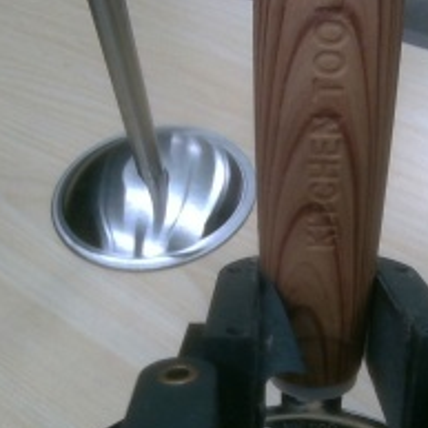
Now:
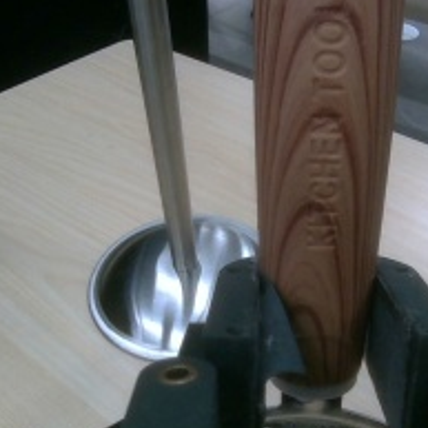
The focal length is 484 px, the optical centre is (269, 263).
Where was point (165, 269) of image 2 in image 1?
[132, 180]
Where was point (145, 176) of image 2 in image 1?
[105, 91]
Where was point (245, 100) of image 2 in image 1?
[209, 9]
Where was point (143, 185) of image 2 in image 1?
[103, 100]
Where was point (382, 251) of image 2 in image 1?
hidden
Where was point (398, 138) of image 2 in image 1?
hidden
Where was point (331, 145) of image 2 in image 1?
moved
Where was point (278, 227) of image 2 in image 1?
on the gripper
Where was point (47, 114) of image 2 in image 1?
out of view
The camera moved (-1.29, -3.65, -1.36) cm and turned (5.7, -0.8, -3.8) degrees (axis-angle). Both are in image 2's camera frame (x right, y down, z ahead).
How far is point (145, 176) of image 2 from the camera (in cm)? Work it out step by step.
In image 1: (105, 91)
Lens distortion: small
Without the rotation = (105, 91) rotated by (-5.7, 0.8, 3.8) degrees = (127, 134)
Disparity in y = 134 - 176 = -42 px
Pixels from centre = 134 - 263 = -129 px
Depth = (focal length * move down - pixels from centre * move ahead) / disparity = (484 * (-3.65) - (-129) * (-1.36)) / (-42) = (-1766.6 - 175.44) / (-42) = -1942.04 / (-42) = 46.2 cm
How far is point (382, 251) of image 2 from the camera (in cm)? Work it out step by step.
In image 1: hidden, so can't triangulate
Depth by eye ≈ 40.0 cm
